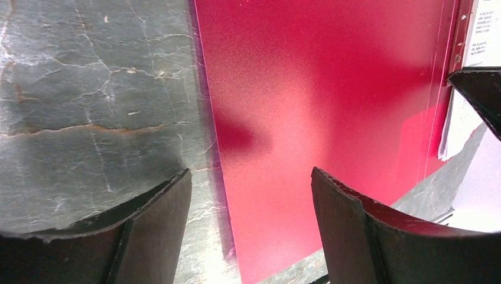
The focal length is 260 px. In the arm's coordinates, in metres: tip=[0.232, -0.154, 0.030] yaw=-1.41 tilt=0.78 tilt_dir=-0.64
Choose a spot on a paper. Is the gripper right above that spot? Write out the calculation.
Paper: pixel (463, 120)
Spot straight below the gripper: (230, 160)
Offset right in the picture ≈ 0.314 m
Offset up in the picture ≈ -0.018 m (measured in the arm's xy plane; from this camera angle, the point appears above the landing spot)
Picture right, in the arm's axes = (cos(yaw), sin(yaw)) = (cos(-1.41), sin(-1.41)) = (0.160, -0.987)
Picture up, in the arm's axes = (-sin(yaw), cos(yaw)) = (0.987, 0.160)
Move = offset right × picture right + offset up × picture up = 0.314 × (0.160, -0.987) + (-0.018) × (0.987, 0.160) = (0.032, -0.313) m
Goal = tip + move = (0.232, -0.154) + (0.032, -0.313) = (0.264, -0.467) m
Length of the move = √(0.032² + (-0.313)²) = 0.315 m
Lined up (within 0.02 m)? 0.315 ≥ 0.02, so no
